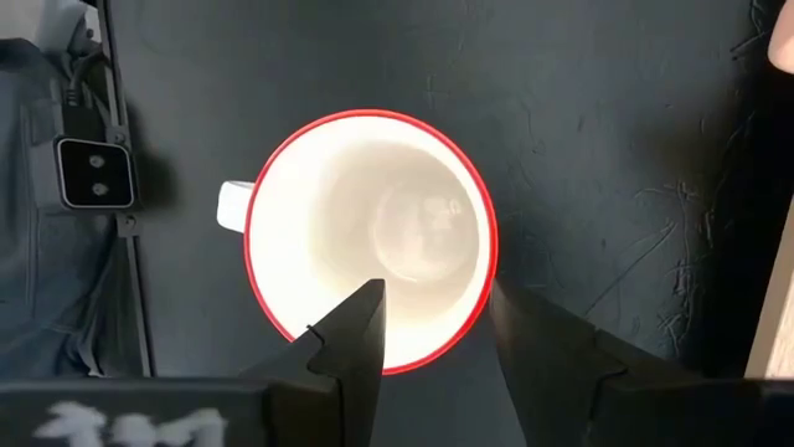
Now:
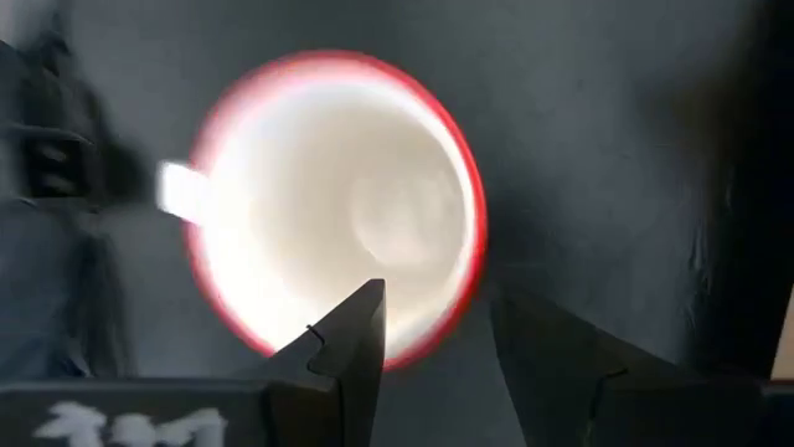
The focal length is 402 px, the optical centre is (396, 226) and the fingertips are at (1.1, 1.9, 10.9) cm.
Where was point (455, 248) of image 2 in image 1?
[466, 268]
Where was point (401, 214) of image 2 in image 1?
[419, 233]
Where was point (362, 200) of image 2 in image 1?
[387, 224]
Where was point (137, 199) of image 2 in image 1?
[163, 205]
